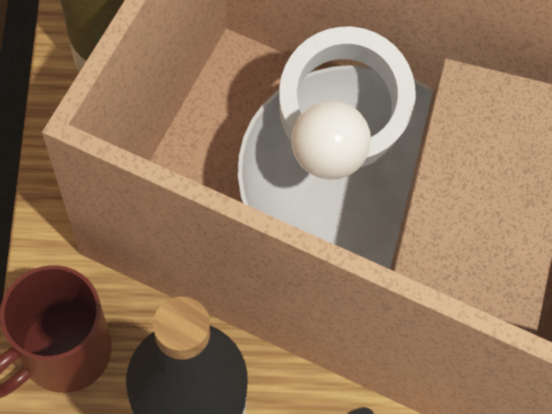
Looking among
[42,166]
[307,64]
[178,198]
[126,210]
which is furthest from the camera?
[42,166]

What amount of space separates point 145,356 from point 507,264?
0.258m

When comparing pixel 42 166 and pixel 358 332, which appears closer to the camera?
pixel 358 332

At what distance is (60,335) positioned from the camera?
2.985ft

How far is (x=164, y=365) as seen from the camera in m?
0.645

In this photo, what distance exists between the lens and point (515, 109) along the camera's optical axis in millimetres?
813

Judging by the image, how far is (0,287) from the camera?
1589 millimetres

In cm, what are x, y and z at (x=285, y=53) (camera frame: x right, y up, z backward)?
(0.8, 13.8, -102.3)

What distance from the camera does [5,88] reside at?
171.3 centimetres

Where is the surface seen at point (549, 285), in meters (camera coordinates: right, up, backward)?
(0.226, -0.065, -0.947)

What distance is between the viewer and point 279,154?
93.0cm

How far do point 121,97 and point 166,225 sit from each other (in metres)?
0.105

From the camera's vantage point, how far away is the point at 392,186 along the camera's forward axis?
3.112ft

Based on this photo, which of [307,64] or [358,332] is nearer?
[358,332]

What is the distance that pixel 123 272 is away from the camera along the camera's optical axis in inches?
36.63

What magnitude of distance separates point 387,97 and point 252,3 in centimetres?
14.4

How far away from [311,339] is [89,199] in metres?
0.197
